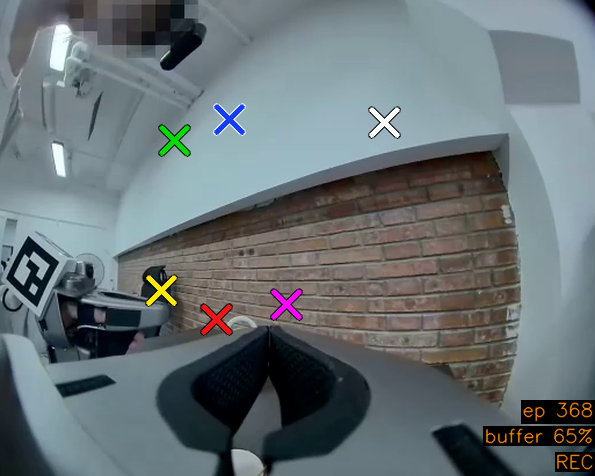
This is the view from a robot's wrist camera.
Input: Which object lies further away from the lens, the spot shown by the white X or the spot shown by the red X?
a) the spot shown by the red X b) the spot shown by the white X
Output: a
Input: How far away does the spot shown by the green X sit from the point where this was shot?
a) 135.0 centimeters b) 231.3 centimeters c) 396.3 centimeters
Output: a
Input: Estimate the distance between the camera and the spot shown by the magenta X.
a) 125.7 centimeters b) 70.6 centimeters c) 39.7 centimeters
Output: b
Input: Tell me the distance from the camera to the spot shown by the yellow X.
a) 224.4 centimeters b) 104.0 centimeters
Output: b
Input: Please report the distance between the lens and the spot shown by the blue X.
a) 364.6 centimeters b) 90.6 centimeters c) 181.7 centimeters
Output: b
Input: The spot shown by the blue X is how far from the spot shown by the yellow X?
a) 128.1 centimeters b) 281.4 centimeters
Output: a
